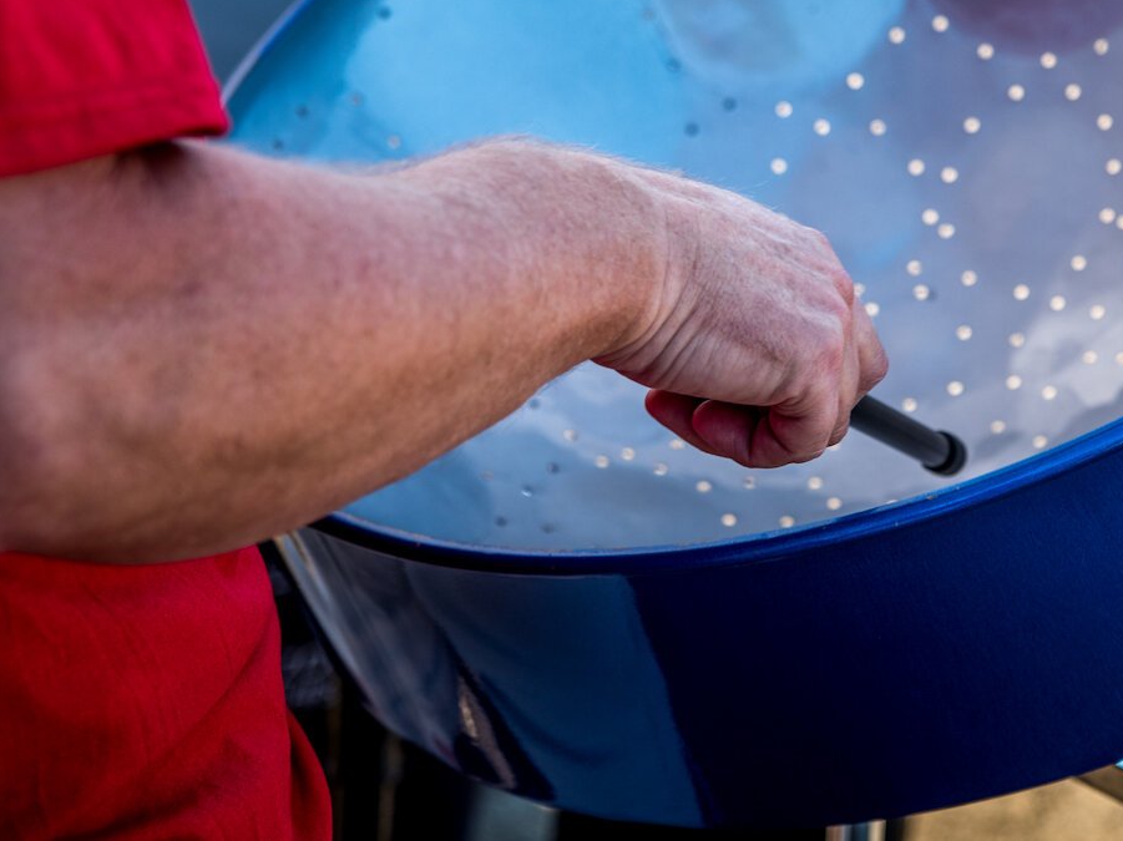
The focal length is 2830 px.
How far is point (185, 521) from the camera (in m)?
0.690
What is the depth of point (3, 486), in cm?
66.1
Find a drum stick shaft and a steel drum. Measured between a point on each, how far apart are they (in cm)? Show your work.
Drum stick shaft: at (909, 436), depth ≈ 94.5 cm
Steel drum: at (1018, 213), depth ≈ 114.9 cm
Gap in the image plane ≈ 8.9 cm
Depth gap = 114.9 - 94.5 = 20.4 cm
Distance = √(gap in the image plane² + depth gap²) = √(8.9² + 20.4²) = 22.3 cm
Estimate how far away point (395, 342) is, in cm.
69.9
